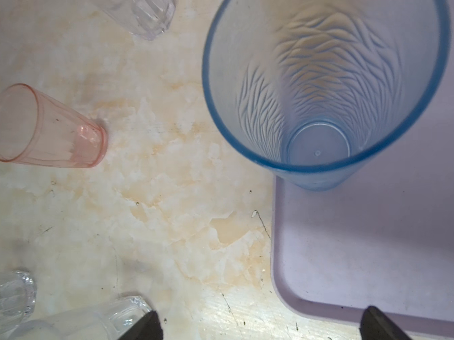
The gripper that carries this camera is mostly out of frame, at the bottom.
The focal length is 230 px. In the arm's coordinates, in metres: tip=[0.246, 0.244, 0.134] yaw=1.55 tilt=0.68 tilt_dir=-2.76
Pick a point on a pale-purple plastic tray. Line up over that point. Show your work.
Pale-purple plastic tray: pixel (450, 237)
Where the gripper would land: (298, 270)
Gap right in the picture ≈ 0.119 m
Gap up in the picture ≈ 0.027 m
Picture right, in the arm's axes = (cos(yaw), sin(yaw)) = (cos(1.55), sin(1.55)) = (0.021, 1.000)
Picture up, in the arm's axes = (-sin(yaw), cos(yaw)) = (-1.000, 0.021)
Move = gap right · picture right + gap up · picture up = 0.119 · (0.021, 1.000) + 0.027 · (-1.000, 0.021) = (-0.025, 0.120) m
Target = tip + move = (0.246, 0.244) + (-0.025, 0.120) = (0.221, 0.364) m
Distance to move = √((-0.025)² + 0.120²) = 0.123 m
Already lined up (within 0.02 m)? 0.123 ≥ 0.02, so no
